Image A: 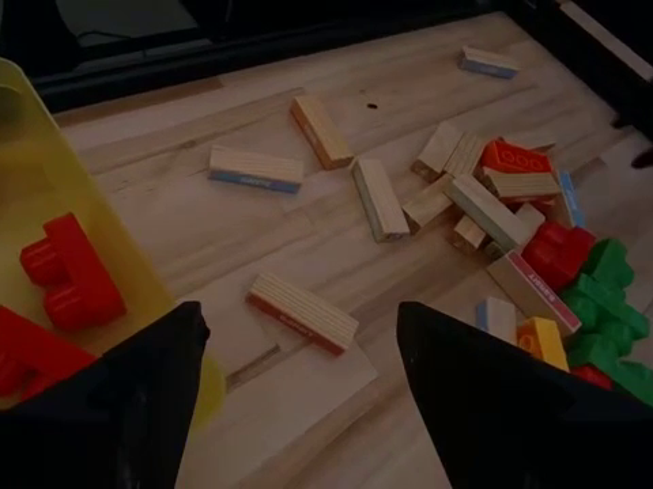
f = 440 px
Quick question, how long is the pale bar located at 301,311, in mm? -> 76 millimeters, roughly.
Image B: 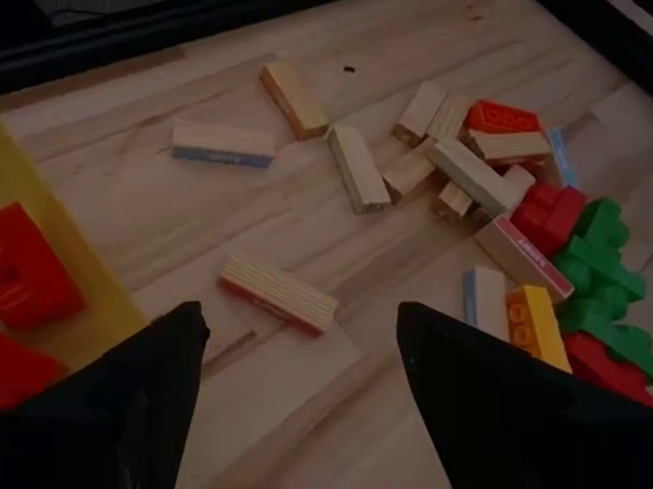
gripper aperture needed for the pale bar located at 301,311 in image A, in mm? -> It measures about 28 millimeters.
